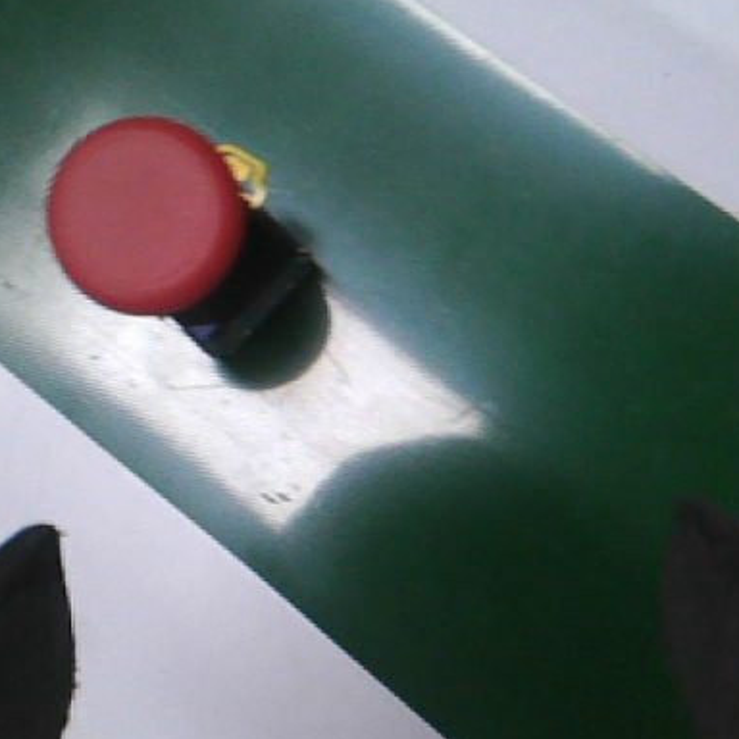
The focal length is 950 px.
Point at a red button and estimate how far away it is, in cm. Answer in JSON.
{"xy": [147, 210], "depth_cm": 16.5}
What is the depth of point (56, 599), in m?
0.111
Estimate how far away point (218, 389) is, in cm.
24.8
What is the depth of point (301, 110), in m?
0.257
